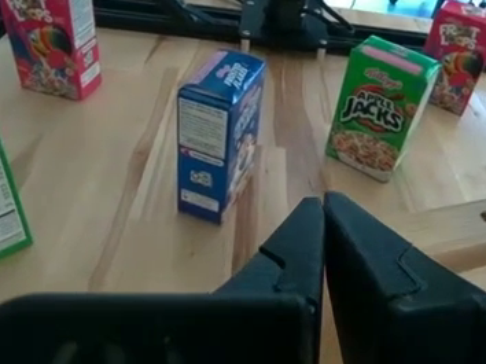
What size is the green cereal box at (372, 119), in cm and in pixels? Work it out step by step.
Actual size ≈ 12.7 cm
Opposite edges: (354, 168), (400, 47)
Size in the image = sqrt((400 - 354)^2 + (168 - 47)^2) = 129 px
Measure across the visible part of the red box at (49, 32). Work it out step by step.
Actual size ≈ 8.2 cm
Opposite edges: (10, 38), (93, 26)
Size in the image = sqrt((93 - 10)^2 + (38 - 26)^2) = 84 px
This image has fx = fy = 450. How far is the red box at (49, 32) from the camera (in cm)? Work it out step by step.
Distance = focal length * actual size / size in the image = 450 * 8.2 / 84 = 43.9 cm
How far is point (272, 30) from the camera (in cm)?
62.5
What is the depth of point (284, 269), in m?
0.066
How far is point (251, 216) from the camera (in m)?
0.384
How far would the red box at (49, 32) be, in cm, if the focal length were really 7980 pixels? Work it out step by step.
Distance = focal length * actual size / size in the image = 7980 * 8.2 / 84 = 779.0 cm
